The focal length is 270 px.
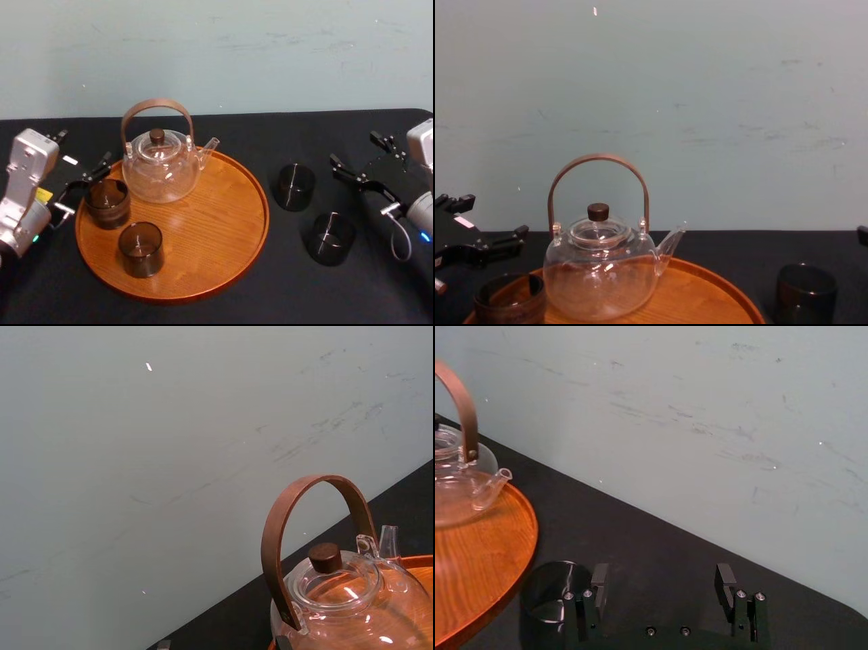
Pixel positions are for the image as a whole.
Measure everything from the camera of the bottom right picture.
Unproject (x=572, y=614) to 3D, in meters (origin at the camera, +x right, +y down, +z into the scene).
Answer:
(-0.043, 0.066, 0.142)

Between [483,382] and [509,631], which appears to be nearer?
[509,631]

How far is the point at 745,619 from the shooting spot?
143mm

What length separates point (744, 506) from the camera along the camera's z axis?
41.0cm

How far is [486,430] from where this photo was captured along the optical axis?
568mm

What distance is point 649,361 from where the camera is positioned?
386 millimetres

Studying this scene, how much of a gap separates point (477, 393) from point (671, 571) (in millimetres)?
522

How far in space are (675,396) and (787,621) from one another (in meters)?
0.342

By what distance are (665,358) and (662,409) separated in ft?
0.232

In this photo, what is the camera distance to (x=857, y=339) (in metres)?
0.290

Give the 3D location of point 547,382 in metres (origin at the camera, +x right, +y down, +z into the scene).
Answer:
(-0.187, -0.193, 0.465)

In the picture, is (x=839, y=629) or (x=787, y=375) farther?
(x=839, y=629)

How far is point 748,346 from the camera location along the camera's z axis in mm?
332

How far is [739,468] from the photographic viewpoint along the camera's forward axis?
392 millimetres

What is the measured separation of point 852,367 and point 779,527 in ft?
0.731

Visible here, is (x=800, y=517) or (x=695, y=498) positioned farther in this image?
(x=695, y=498)

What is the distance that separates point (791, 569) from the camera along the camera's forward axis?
41.8 cm

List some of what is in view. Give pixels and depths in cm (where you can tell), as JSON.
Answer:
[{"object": "round orange-brown tray", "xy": [490, 562], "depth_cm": 29.8}, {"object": "glass teapot", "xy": [455, 481]}]
